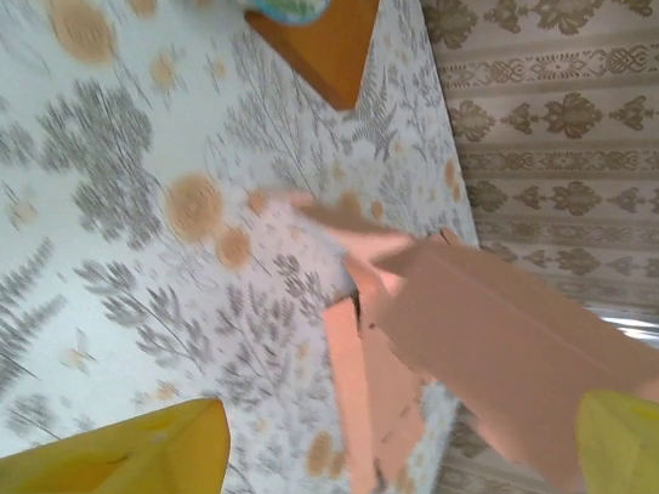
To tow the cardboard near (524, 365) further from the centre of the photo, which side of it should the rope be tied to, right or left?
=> right
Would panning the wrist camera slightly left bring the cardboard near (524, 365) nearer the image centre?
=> no
